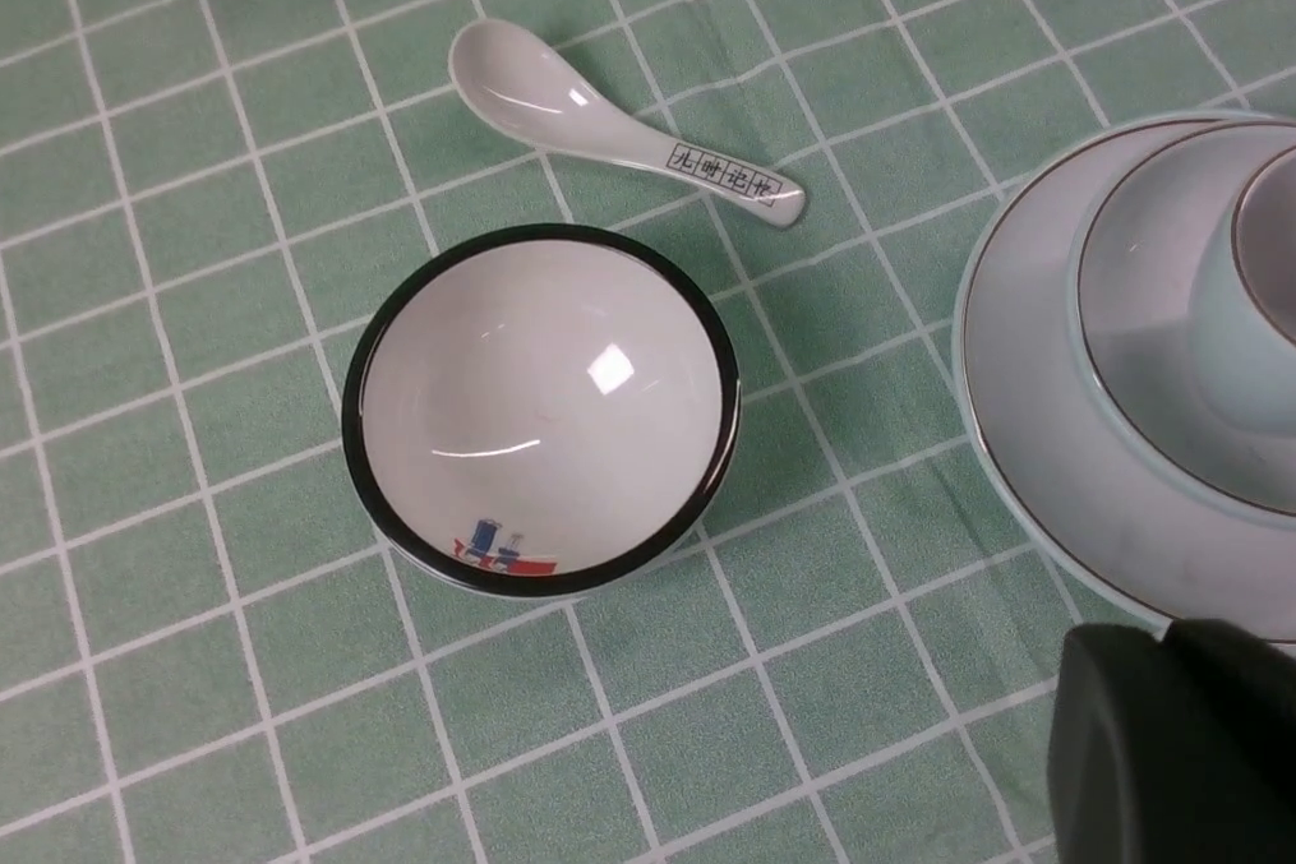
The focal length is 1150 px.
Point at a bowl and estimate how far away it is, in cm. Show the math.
Pixel: (544, 387)
Opposite edges: (342, 411), (738, 411)
Span in the image = 738 − 342 = 396 px
True span ≈ 11.2 cm
Distance = focal length × true span / span in the image = 1150 × 11.2 / 396 = 32.5 cm
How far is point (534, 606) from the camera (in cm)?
36.1
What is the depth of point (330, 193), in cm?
41.3
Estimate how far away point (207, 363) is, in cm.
39.2
